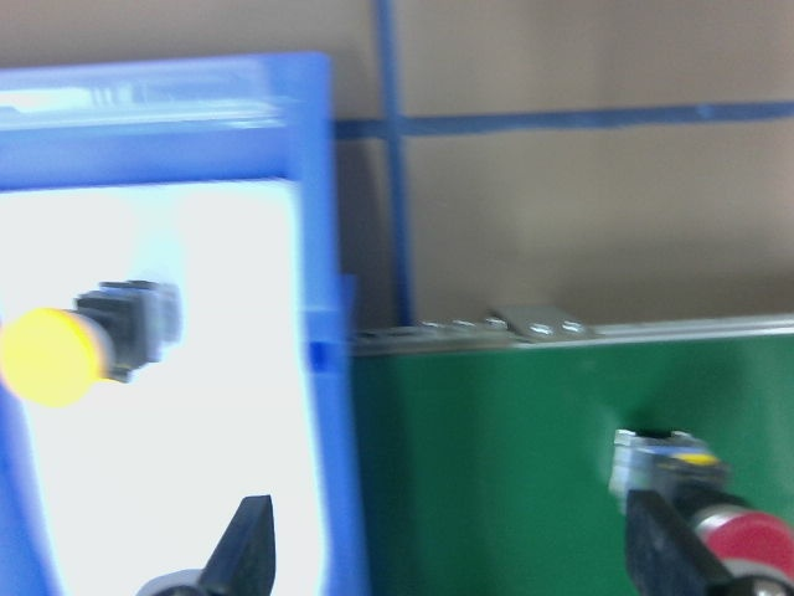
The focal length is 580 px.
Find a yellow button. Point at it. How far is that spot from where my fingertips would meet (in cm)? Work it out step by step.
Where the fingertips would meet: pixel (445, 506), depth ≈ 16.0 cm
Yellow button: pixel (53, 350), depth ≈ 21.1 cm
Forward = object depth - fingertip depth = 21.1 - 16.0 = 5.1 cm
Right of the fingertips ≈ -14.0 cm
Down from the fingertips ≈ -3.9 cm
Straight-line distance = √(forward² + right² + down²) = √(5.1² + (-14.0)² + (-3.9)²) = 15.4 cm
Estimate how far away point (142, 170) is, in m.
0.266
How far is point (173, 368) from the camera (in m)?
0.287
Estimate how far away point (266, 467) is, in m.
0.298
